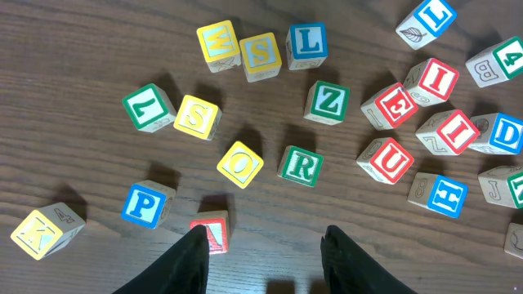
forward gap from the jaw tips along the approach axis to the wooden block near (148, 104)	5.4 inches.
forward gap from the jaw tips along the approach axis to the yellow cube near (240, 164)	4.7 inches.
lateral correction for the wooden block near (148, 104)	Left.
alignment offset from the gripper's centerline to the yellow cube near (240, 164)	Left 0.7 inches, down 1.5 inches.
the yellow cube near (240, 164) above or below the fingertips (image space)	Above.
